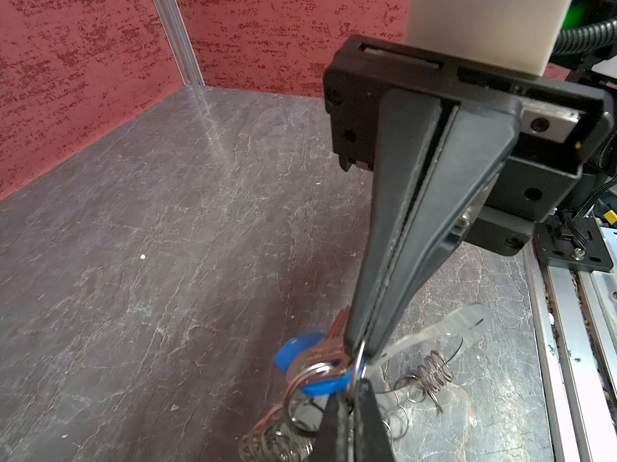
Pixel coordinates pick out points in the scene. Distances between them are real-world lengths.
The Euclidean distance from the spot at pixel (403,406) to the spot at pixel (206,419) measures 15.4 cm.
The real-world distance between the spot at pixel (518,161) and the spot at pixel (244,320) is approximately 26.7 cm.
Comparing the spot at pixel (82,80) with the spot at pixel (313,390), the object at greater depth is the spot at pixel (82,80).
In camera coordinates, the spot at pixel (159,194) has a depth of 46.6 cm.
Compared with the spot at pixel (518,161), the spot at pixel (403,406) is farther from the lens by 12.8 cm.
